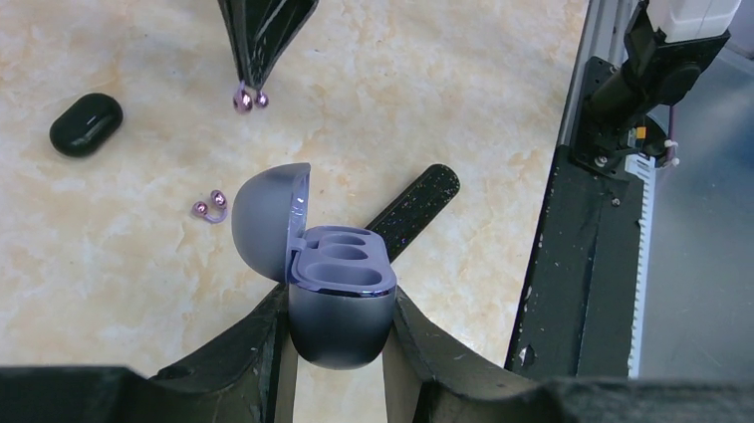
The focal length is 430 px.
Q: To find the black oval pod in a copy of this photo flipped top-to-bottom, should you look on the left or right?
A: left
Q: Which way would you flick the lid, left or right from the camera's view, to shrink its gap to the black oval pod?
A: left
Q: Which of the black oval pod or the lid could a straight wire from the camera reach only using the longer length?
A: the black oval pod
Q: With scissors working up from the picture's bottom, which of the lid or the black oval pod do they reach first?
A: the lid
Q: Applying a synthetic depth-of-field filter focused right near the lens, which would lose more detail, the black oval pod or the lid?
A: the black oval pod
Q: If the image is read out row by row starting from the top, is the black oval pod reached before the lid?
A: yes
